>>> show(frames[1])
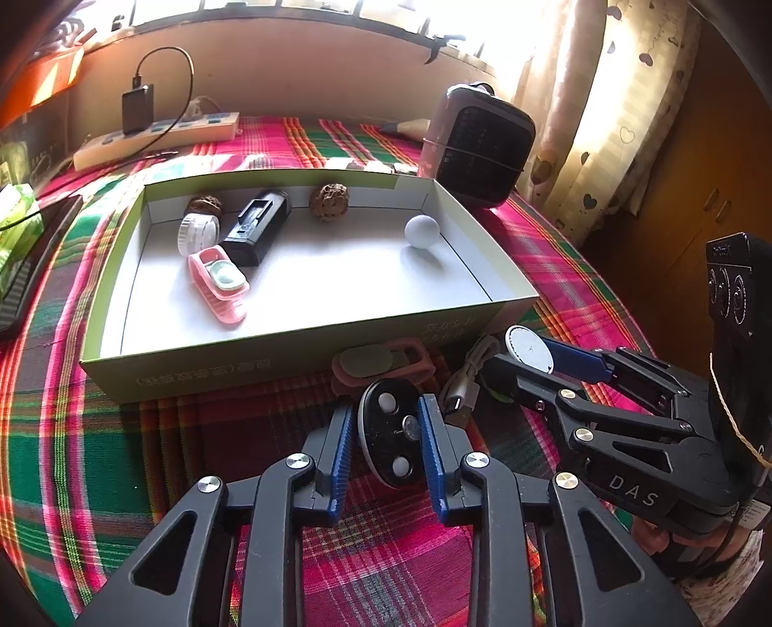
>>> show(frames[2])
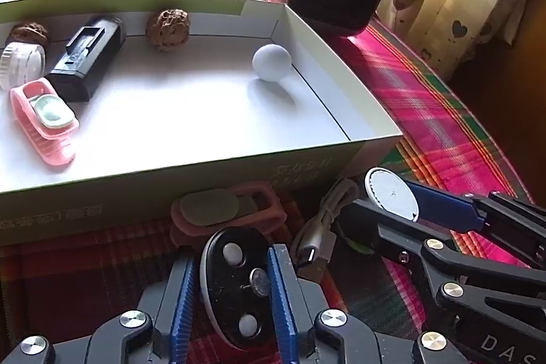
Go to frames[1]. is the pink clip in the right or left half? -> Left
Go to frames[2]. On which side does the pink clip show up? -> Left
